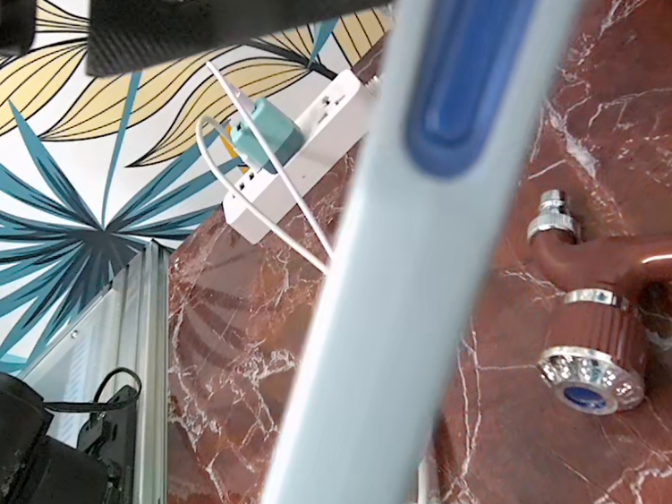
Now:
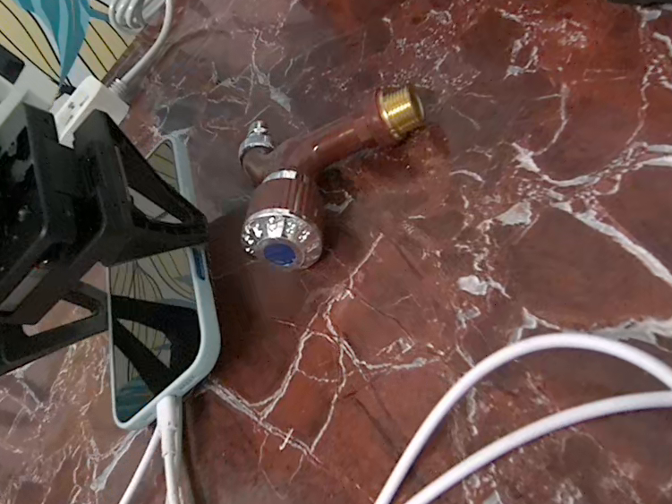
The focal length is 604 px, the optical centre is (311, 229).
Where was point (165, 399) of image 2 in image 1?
out of view
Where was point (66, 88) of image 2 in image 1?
[316, 66]
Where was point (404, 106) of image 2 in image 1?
out of view
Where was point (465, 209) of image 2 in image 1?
out of view
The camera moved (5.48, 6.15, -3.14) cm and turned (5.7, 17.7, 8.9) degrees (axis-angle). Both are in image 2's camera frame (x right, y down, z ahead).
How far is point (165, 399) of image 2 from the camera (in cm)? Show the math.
In image 1: out of view, so can't triangulate
Estimated depth: about 29.1 cm
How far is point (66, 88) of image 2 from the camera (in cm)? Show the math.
In image 1: (316, 66)
Lens distortion: small, but non-square pixels can throw off triangulation
Estimated depth: about 66.2 cm
